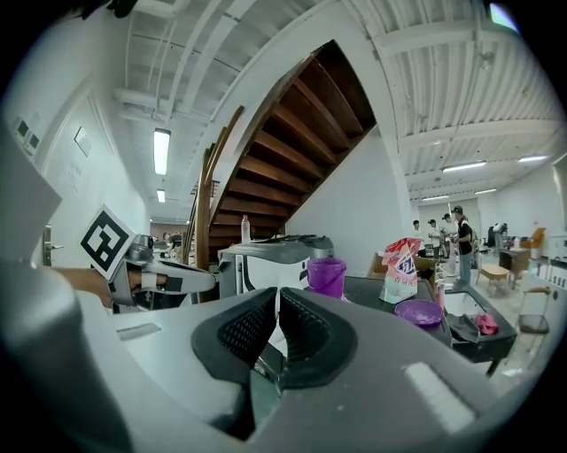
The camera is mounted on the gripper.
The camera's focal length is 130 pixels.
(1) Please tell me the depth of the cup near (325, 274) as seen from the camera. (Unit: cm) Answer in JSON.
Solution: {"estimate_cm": 47.1}
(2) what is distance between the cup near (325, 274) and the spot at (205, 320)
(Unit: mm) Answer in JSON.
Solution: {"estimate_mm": 491}
